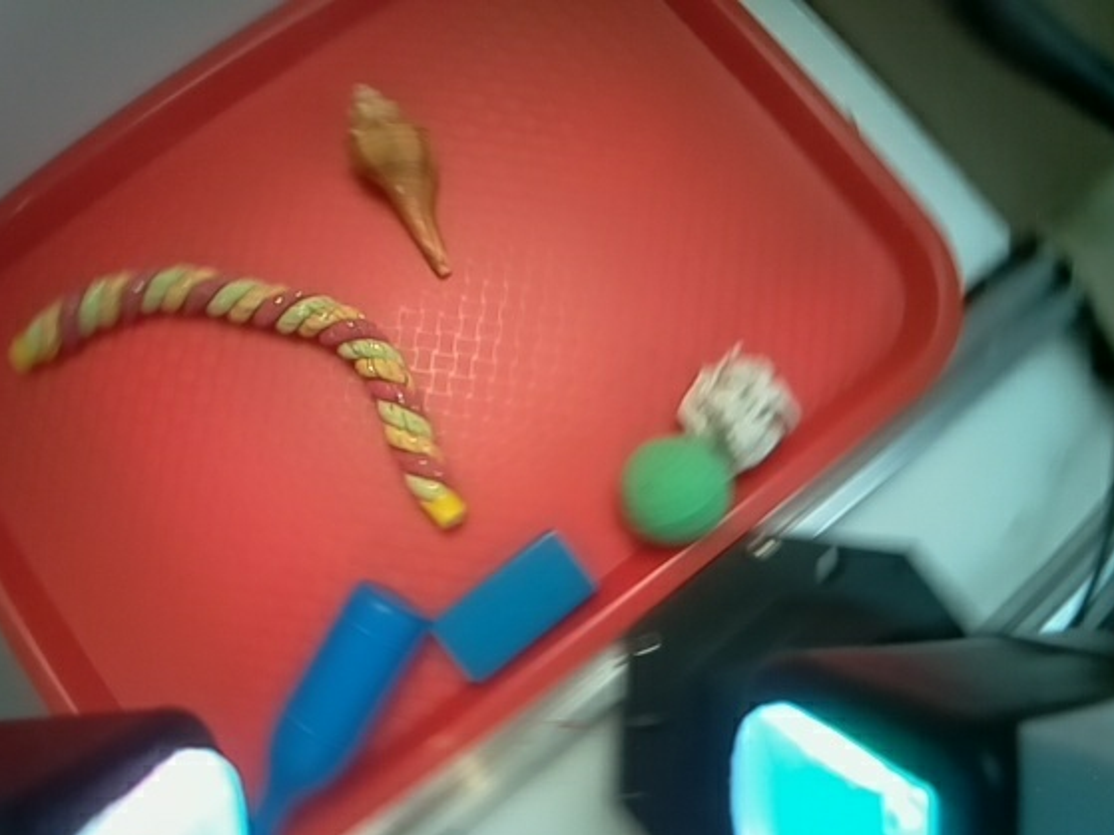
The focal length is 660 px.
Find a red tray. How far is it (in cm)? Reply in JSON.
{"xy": [164, 507], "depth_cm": 27.2}
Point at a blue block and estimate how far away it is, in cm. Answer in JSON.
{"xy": [541, 586], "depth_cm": 25.4}
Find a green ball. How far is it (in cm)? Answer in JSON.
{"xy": [678, 487], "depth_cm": 24.5}
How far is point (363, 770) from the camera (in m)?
0.251
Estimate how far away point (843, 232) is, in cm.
27.9
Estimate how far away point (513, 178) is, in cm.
28.3
